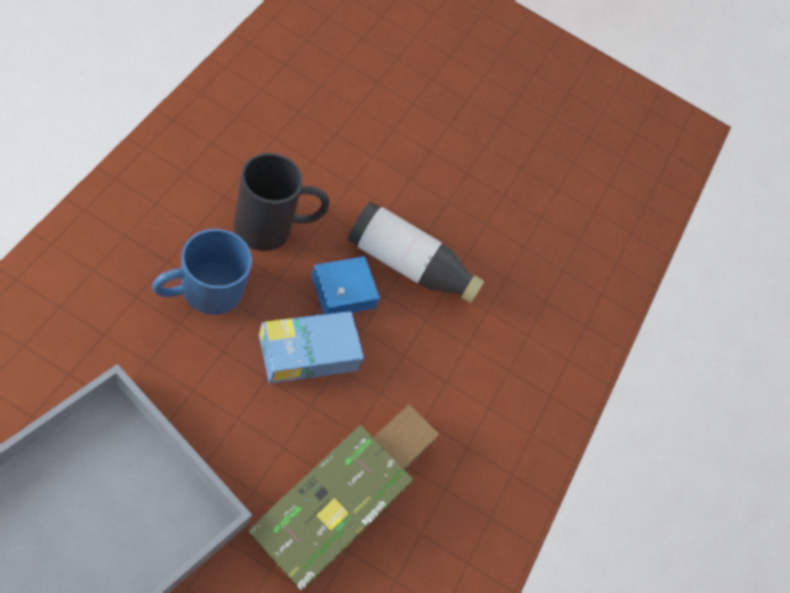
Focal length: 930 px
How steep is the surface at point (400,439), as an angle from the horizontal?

around 0 deg

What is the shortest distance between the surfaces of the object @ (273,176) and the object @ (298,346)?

around 10.6 centimetres

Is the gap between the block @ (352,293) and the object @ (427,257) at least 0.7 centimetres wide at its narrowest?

yep

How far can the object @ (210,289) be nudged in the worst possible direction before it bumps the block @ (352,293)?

around 7.9 centimetres

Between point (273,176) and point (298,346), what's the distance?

around 20.4 centimetres

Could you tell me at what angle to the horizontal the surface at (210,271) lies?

around 0 deg

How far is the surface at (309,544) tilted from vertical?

around 78 deg

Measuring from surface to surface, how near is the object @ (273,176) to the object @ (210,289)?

around 3.2 centimetres

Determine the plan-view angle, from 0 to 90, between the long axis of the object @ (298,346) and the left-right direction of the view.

around 15 deg

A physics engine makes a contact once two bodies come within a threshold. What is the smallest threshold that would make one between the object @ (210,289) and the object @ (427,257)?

around 12.9 centimetres

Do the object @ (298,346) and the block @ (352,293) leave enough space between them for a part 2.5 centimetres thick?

nope

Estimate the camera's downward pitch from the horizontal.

around 58 deg

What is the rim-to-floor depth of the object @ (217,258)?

around 6.1 centimetres

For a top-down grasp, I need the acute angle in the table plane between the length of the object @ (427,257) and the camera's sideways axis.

around 29 deg

